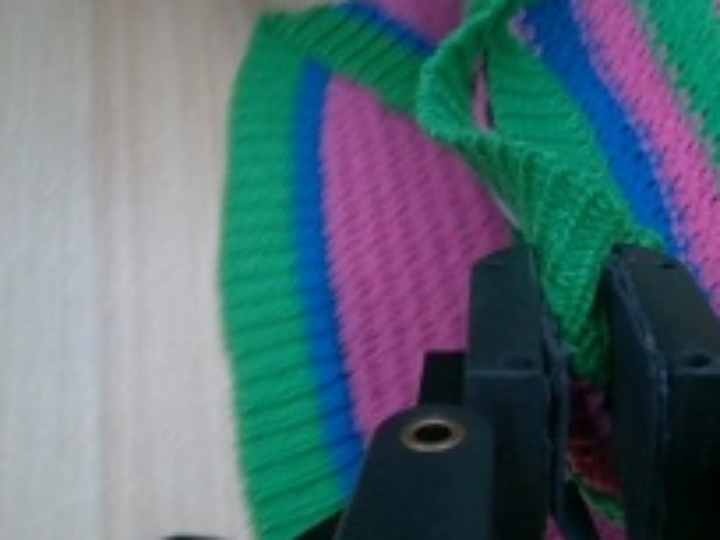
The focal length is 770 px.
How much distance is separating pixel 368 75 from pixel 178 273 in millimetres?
68

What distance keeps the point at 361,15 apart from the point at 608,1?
0.069 metres

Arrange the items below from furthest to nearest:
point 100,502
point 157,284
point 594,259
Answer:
point 157,284 → point 100,502 → point 594,259

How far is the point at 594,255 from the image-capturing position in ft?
0.304

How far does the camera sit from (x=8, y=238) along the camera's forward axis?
188 mm

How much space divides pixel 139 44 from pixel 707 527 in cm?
19.0

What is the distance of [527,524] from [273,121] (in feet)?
0.477

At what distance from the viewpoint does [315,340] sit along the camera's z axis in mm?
167

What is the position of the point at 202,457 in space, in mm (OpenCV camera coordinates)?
(-29, 36, 158)

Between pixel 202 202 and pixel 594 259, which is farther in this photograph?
pixel 202 202

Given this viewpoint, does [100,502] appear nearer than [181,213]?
Yes

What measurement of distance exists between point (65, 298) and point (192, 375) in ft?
0.113

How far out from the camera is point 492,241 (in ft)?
0.557

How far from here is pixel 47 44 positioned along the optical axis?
0.712 ft

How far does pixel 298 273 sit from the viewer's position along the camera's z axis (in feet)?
0.577

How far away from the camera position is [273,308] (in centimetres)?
17.2

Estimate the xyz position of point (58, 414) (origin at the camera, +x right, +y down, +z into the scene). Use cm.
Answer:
(-5.8, 2.8, 16.6)

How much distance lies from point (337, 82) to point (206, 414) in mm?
89

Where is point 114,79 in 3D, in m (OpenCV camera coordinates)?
(-0.061, -0.049, 0.209)

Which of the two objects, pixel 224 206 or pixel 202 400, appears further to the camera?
pixel 224 206

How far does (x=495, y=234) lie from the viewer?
170 millimetres

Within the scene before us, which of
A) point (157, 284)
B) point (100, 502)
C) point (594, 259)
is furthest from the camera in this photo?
point (157, 284)

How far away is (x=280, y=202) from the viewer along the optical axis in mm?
185
